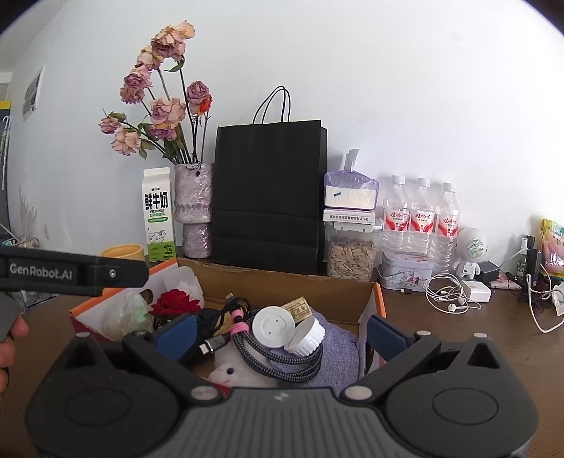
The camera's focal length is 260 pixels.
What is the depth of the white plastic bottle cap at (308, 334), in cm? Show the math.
Actual size ≈ 3.6 cm
Edges: (296, 354), (318, 320)
Apparent size = √((318 - 296)² + (354 - 320)²) = 40 px
Distance from the camera = focal length · actual size / apparent size = 260 · 3.6 / 40 = 23.4 cm
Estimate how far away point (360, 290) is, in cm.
34.5
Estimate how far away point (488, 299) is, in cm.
40.2
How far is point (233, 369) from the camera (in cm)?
20.4
